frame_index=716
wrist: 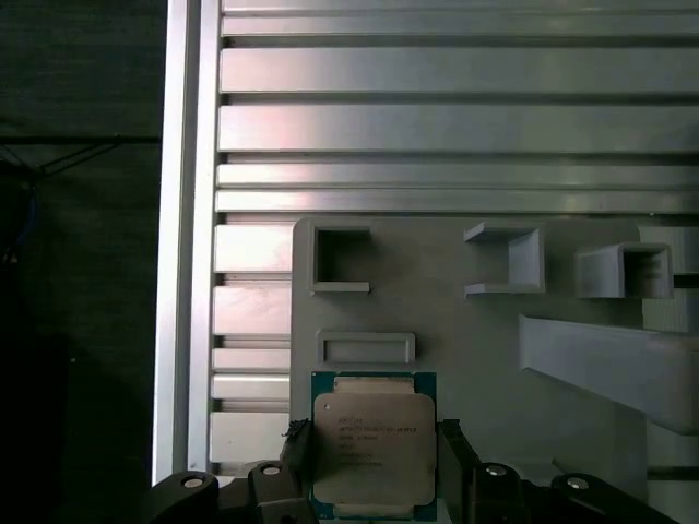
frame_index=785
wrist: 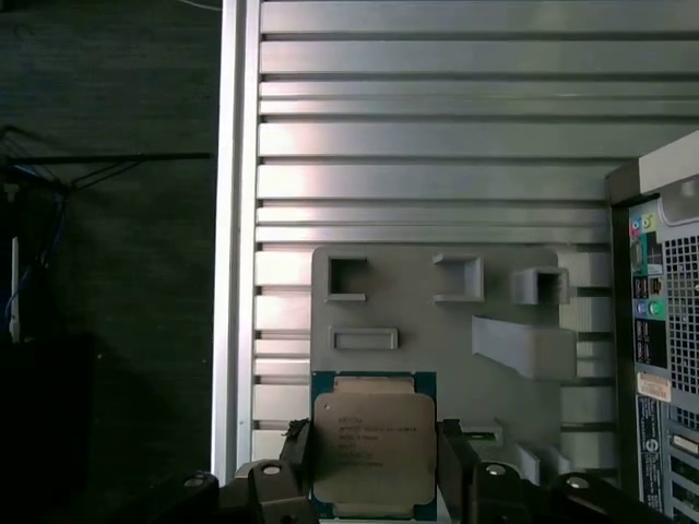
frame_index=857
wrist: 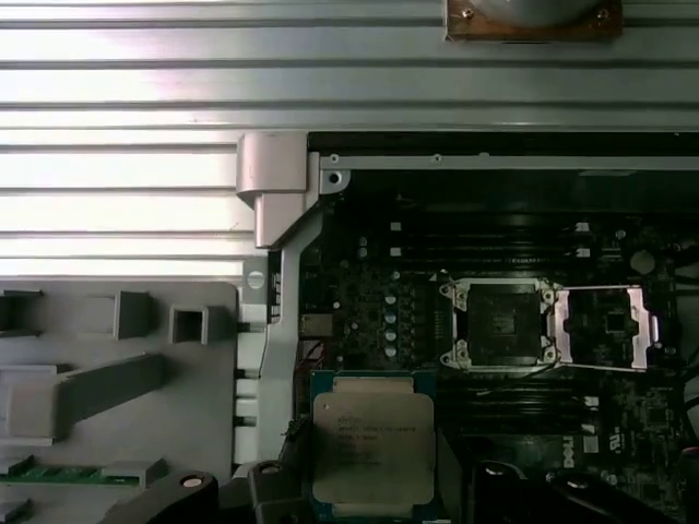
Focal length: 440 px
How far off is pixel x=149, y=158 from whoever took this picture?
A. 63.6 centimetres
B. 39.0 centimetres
B.
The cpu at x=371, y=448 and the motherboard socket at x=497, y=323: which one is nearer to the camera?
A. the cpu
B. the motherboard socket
A.
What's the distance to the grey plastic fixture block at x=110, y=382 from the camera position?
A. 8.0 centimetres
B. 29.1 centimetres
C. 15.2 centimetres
B.
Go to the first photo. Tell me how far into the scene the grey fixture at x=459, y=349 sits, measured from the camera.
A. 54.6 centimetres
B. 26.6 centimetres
B.
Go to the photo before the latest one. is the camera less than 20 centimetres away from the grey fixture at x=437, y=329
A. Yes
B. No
B.
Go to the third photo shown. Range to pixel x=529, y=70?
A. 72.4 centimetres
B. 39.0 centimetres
B.
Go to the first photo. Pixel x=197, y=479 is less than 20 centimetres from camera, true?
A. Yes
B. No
A.
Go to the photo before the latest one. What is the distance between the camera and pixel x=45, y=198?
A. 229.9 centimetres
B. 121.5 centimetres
B.
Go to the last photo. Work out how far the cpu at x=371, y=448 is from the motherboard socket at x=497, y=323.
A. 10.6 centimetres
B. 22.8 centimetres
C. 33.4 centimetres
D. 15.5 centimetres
B.
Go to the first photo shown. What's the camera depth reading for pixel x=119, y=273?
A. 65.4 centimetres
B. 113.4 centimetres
B.
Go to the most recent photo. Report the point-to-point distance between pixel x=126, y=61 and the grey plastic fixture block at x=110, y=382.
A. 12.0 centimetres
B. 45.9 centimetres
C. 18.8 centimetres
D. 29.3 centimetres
D.
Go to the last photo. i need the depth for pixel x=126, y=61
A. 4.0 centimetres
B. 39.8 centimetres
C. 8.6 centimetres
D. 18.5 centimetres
B.
